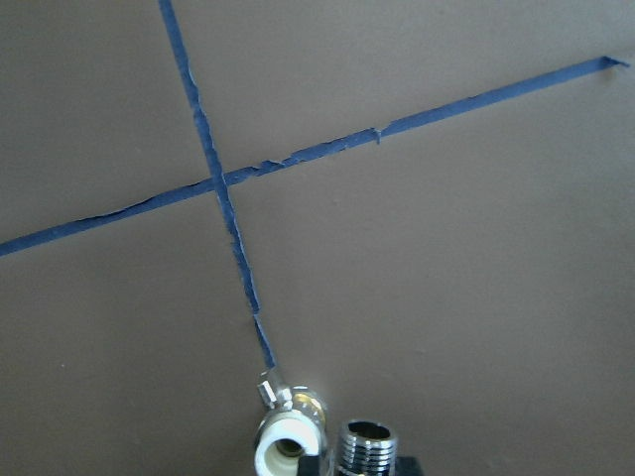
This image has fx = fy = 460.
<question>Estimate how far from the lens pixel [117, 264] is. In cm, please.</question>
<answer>35.4 centimeters.</answer>
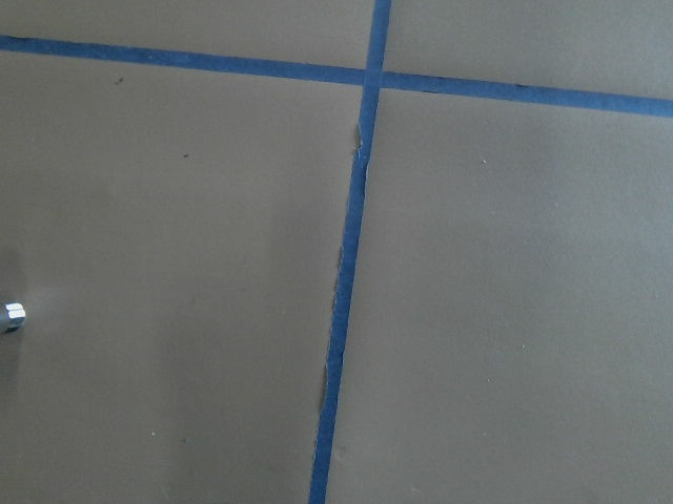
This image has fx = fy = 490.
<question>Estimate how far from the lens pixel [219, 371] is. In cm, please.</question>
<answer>30.3 centimeters.</answer>
